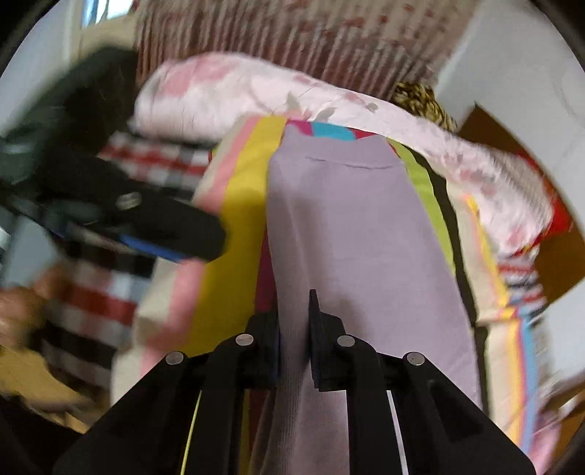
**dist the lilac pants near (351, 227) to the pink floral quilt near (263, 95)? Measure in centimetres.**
49.9 cm

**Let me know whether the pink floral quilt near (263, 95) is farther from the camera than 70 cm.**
nope

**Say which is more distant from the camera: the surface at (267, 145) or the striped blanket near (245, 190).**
the surface at (267, 145)

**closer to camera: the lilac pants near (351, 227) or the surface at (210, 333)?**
the surface at (210, 333)

